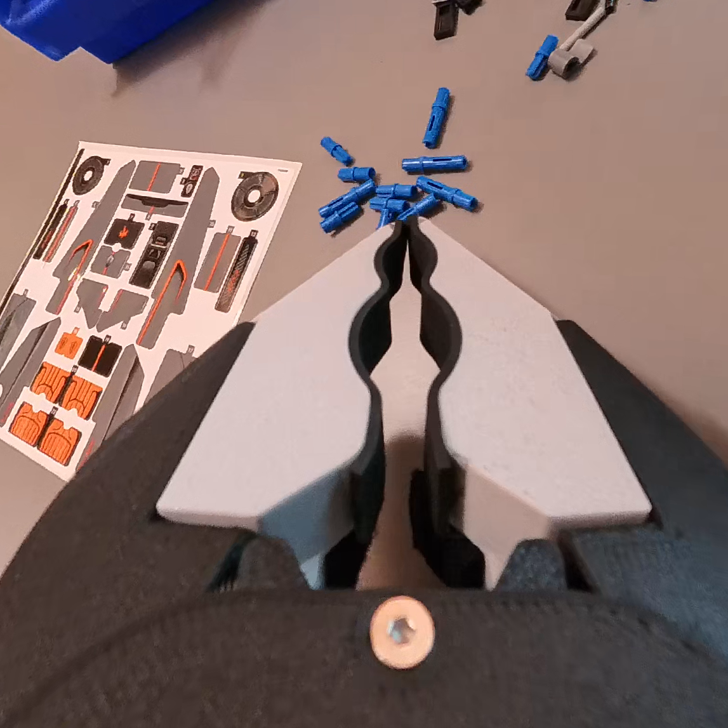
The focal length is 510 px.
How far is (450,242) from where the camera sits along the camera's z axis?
0.12m

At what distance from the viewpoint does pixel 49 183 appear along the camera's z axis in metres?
0.29

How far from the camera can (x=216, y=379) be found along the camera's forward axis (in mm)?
87

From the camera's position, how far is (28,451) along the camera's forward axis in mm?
243

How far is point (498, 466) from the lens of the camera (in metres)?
0.07

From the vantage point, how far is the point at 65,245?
27.1 centimetres

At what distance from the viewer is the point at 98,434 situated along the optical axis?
225 mm

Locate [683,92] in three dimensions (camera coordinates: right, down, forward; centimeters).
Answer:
(10.0, -8.5, 13.8)

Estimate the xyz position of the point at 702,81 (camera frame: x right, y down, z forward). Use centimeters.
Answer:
(10.5, -8.7, 13.6)

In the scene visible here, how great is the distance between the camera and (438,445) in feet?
0.24

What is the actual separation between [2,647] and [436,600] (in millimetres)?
44

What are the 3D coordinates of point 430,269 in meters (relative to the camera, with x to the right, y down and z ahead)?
(0.015, -0.022, 0.112)

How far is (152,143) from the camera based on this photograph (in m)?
0.26
